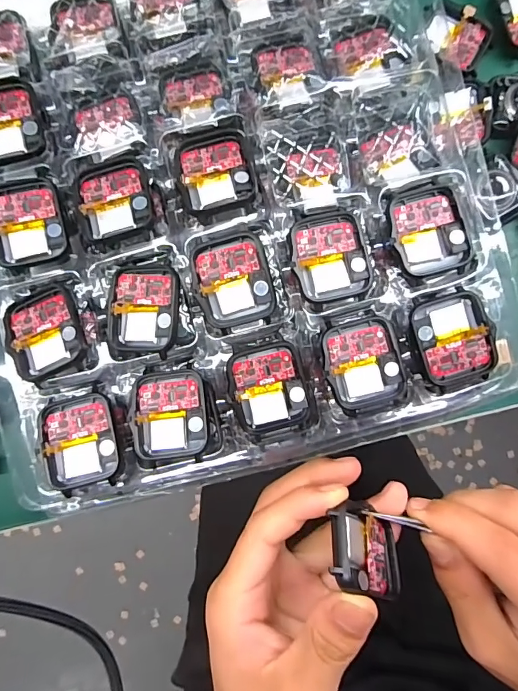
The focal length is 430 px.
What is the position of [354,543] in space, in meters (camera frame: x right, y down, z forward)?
(0.042, 0.086, 0.187)

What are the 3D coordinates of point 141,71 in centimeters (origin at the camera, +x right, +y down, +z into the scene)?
(-6.2, -14.5, 22.6)

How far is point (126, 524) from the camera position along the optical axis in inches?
38.58

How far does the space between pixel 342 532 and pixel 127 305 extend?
149 mm

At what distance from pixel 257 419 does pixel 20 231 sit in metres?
0.156

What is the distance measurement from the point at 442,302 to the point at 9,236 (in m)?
0.224

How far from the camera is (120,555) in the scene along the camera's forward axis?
3.153 feet

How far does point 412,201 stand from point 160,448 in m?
0.178

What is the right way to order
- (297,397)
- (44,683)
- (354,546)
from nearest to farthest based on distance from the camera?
(354,546)
(297,397)
(44,683)

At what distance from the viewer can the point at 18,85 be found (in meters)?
0.226

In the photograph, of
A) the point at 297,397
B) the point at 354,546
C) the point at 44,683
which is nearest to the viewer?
the point at 354,546

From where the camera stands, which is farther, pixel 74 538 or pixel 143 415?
pixel 74 538

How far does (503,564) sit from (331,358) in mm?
115

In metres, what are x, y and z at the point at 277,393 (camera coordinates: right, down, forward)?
(0.009, 0.025, 0.220)

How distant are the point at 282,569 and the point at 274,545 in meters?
0.040

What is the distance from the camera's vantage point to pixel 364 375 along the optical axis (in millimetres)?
219

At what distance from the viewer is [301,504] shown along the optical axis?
0.190 metres

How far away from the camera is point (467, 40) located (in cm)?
26.6

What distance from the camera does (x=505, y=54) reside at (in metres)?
0.269

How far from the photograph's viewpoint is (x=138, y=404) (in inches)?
8.55

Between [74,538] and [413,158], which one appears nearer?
[413,158]

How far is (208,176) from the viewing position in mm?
217

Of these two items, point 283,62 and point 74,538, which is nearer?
point 283,62
